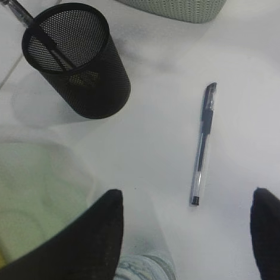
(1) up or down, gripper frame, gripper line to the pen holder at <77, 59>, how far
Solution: up: 3 cm
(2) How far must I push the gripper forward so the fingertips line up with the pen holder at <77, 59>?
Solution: about 26 cm
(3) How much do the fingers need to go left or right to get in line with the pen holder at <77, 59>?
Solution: left: 13 cm
